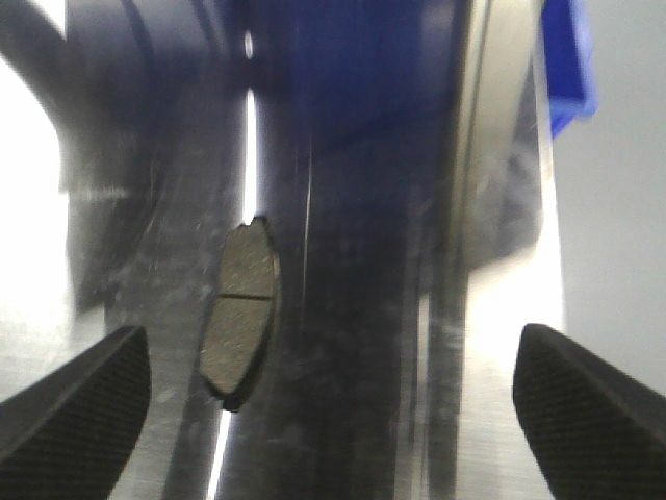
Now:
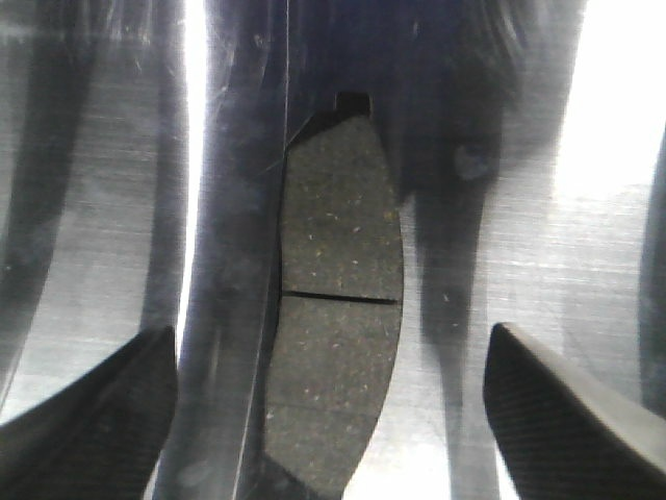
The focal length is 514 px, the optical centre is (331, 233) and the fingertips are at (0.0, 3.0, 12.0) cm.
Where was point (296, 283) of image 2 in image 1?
[223, 289]
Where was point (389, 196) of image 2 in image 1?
[267, 252]
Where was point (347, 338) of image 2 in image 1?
[243, 314]
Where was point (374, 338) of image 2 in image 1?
[255, 313]
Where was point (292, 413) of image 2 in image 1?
[215, 350]
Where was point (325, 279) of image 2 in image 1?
[235, 288]
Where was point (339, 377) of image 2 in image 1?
[238, 332]
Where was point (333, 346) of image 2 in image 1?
[236, 318]
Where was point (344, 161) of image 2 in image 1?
[249, 238]
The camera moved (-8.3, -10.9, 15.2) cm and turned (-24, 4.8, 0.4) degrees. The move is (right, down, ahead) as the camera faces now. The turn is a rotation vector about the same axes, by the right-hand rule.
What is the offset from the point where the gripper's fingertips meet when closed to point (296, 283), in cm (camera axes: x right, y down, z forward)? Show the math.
In image 1: (223, 289)
Lens distortion: small
With the camera's turn undone = (223, 289) rotated by (24, -4.8, -0.4) degrees = (170, 68)
Parallax in y = 68 − 283 = -215 px
Pixels from centre = 68 − 233 = -165 px
Depth = (focal length × move down − pixels from centre × move ahead) / parallax = (514 × (-10.9) − (-165) × 15.2) / (-215) = (-5602.6 − (-2508)) / (-215) = -3094.6 / (-215) = 14.4 cm
Right of the camera = (x − centre x) × depth / focal length = (296 − 331) × 14.4 / 514 = -1.0 cm
Down from the camera = (y − centre y) × depth / focal length = (283 − 233) × 14.4 / 514 = 1.4 cm
From the fingertips = (right, down, depth) − fingertips = (-1.0, 1.4, 14.4) − (0.0, 3.0, 12.0) = (-1.0, -1.6, 2.4) cm
Would closing now pinch that exact spot? no
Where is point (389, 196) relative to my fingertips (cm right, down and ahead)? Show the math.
In image 1: (267, 252)
Lens distortion: small
With the camera's turn undone = (267, 252) rotated by (24, -4.8, -0.4) degrees = (215, 26)
Parallax in x = 215 − 389 = -174 px
Pixels from centre = 215 − 331 = -116 px
Depth = (focal length × move right − pixels from centre × move ahead) / parallax = (514 × (-8.3) − (-116) × 15.2) / (-174) = (-4266.2 − (-1763.2)) / (-174) = -2503 / (-174) = 14.4 cm
Right of the camera = (x − centre x) × depth / focal length = (389 − 331) × 14.4 / 514 = 1.6 cm
Down from the camera = (y − centre y) × depth / focal length = (196 − 233) × 14.4 / 514 = -1.0 cm
From the fingertips = (right, down, depth) − fingertips = (1.6, -1.0, 14.4) − (0.0, 3.0, 12.0) = (1.6, -4.0, 2.4) cm
Would closing now pinch that exact spot? no
